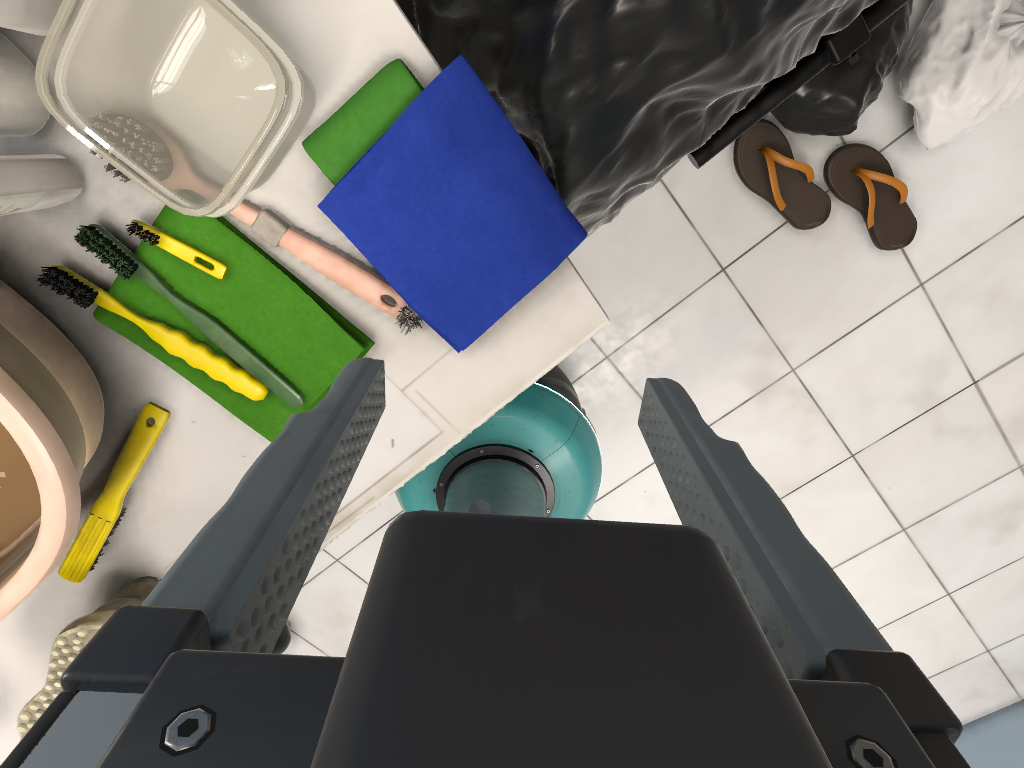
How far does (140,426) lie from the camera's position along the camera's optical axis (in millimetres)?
436

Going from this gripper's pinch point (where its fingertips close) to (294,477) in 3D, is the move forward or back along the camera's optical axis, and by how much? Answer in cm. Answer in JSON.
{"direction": "back", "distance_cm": 6.4}

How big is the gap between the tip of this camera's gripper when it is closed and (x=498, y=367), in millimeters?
257

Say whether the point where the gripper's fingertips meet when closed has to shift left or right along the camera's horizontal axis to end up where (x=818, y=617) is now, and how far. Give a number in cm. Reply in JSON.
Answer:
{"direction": "right", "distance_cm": 4.6}

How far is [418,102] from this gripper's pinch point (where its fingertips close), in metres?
0.248

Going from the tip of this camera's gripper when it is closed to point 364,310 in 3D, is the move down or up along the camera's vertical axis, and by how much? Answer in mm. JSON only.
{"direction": "up", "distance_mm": 59}

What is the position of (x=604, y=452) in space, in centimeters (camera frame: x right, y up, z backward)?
(22.6, -16.7, -130.0)

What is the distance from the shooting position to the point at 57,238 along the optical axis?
381 mm

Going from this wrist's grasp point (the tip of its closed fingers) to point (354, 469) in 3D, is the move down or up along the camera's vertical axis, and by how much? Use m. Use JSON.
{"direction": "down", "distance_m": 0.019}

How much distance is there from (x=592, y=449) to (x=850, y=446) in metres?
0.813

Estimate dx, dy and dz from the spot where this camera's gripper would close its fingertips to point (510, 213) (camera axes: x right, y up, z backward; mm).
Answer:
(-2, 118, -190)

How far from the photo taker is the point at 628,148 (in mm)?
572

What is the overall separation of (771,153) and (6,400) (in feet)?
3.650

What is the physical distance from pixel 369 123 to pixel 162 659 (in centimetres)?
34.3

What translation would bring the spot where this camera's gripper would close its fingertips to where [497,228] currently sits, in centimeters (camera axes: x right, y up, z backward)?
(-1.1, 10.8, -19.3)

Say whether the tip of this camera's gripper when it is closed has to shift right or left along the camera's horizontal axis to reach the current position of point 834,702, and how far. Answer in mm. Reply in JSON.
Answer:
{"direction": "right", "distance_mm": 35}

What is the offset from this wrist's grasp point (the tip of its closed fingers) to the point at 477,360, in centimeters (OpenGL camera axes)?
(-2.8, 2.1, -25.3)

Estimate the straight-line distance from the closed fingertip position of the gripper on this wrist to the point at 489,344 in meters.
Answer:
0.251

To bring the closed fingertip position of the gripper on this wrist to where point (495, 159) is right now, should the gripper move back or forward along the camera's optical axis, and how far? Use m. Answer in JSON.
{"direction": "forward", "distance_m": 0.183}

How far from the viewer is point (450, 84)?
33.4cm
